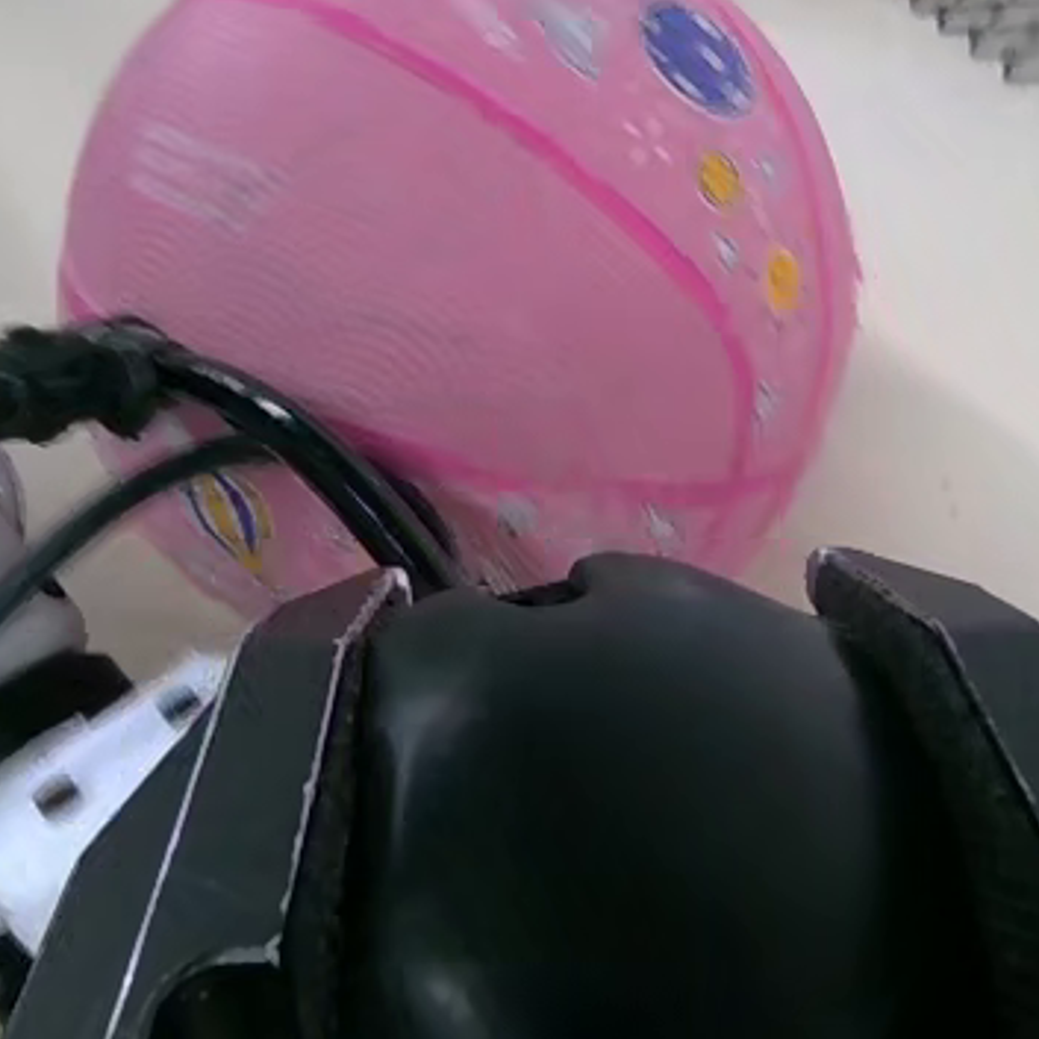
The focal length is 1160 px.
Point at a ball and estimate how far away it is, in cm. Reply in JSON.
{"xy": [440, 213], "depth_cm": 20.0}
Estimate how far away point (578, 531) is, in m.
0.221
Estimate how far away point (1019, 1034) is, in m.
0.061
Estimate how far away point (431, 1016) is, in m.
0.061
